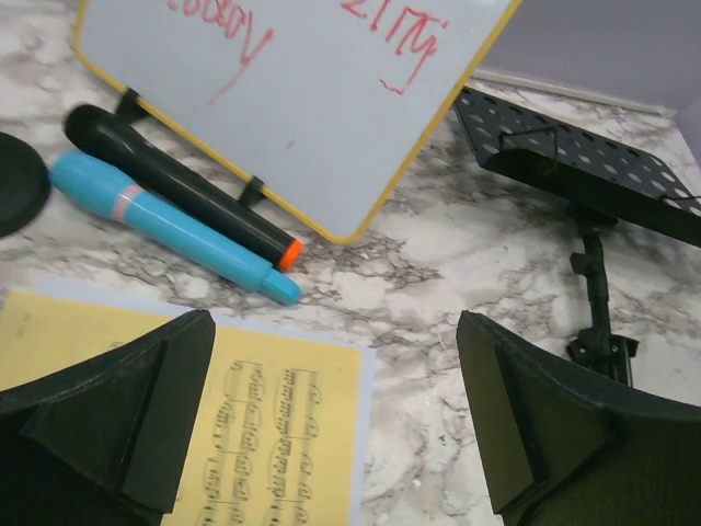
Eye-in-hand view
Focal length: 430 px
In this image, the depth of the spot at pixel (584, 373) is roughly 9.1cm.
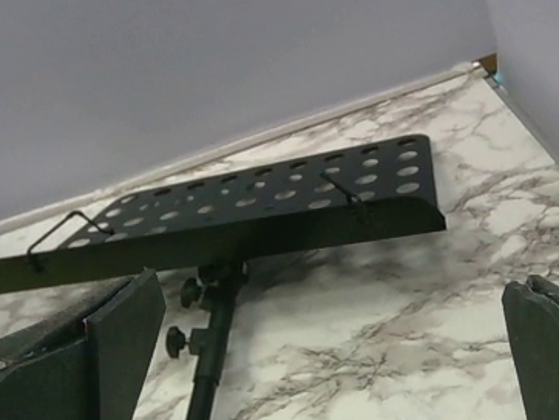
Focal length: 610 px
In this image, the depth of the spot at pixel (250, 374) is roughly 52.4cm.
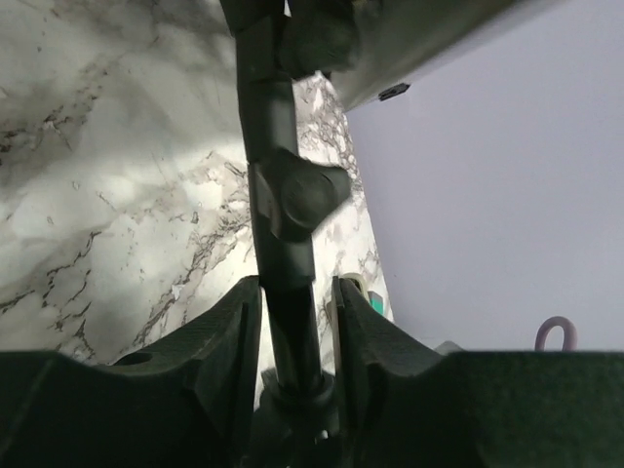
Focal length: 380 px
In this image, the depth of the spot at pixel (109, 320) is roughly 16.0cm.
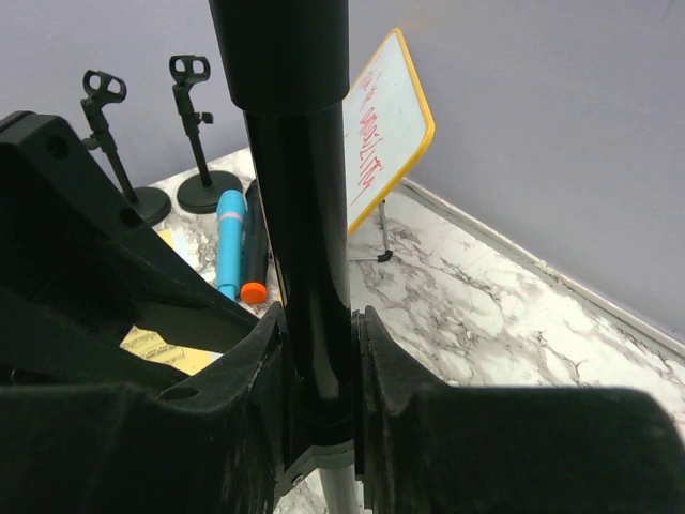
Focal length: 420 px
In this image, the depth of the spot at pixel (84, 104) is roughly 57.3cm.
